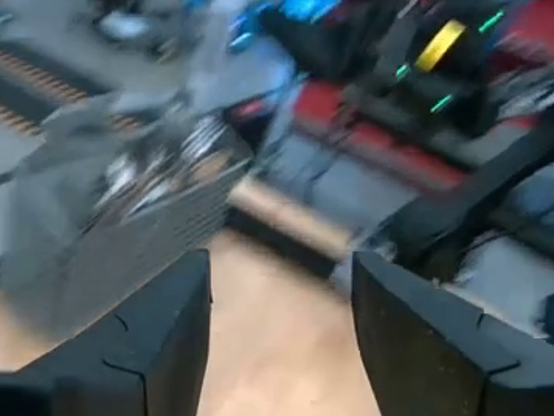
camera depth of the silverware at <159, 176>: 50.7 centimeters
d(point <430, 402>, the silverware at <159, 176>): 45.8 centimeters
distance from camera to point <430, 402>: 7.7 centimeters
